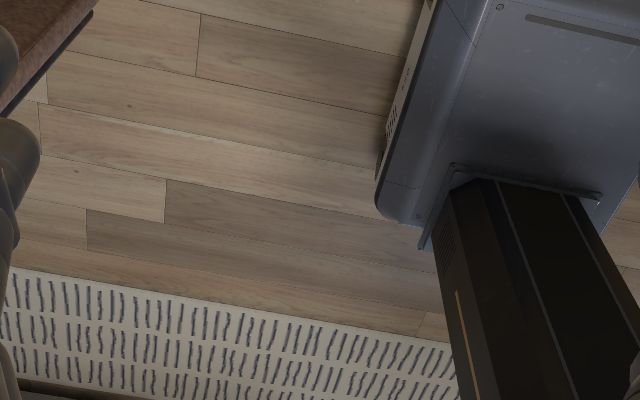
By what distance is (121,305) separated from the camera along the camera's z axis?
168.2cm

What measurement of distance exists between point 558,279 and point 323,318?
91.8 centimetres

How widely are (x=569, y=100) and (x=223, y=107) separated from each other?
714 mm

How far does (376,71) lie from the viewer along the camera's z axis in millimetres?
1247

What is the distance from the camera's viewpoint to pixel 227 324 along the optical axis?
171.0 cm

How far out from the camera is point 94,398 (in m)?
1.949

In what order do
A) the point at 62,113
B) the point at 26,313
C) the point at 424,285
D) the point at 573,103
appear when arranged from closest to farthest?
the point at 573,103
the point at 62,113
the point at 424,285
the point at 26,313

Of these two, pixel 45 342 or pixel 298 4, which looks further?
pixel 45 342

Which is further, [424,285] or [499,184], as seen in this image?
[424,285]

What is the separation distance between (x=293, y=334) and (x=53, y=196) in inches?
29.90

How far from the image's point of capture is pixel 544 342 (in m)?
0.751

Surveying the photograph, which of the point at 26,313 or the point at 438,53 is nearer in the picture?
the point at 438,53

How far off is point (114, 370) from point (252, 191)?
848 mm

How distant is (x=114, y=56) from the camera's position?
1.250 m

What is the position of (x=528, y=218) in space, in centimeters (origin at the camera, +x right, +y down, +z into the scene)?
(35.0, 3.1, 98.3)

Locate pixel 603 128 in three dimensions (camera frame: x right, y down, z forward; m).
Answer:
(0.491, -0.124, 1.015)

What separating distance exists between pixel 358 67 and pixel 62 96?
0.662 metres

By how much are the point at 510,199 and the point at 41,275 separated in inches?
50.26

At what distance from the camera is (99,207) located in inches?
58.49

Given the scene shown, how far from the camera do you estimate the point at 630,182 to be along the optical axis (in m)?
1.077

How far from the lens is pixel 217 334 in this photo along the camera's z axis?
1737 millimetres

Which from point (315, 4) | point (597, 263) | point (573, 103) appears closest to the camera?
point (597, 263)

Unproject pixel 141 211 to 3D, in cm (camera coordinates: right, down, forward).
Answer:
(-45.3, 2.9, 148.8)
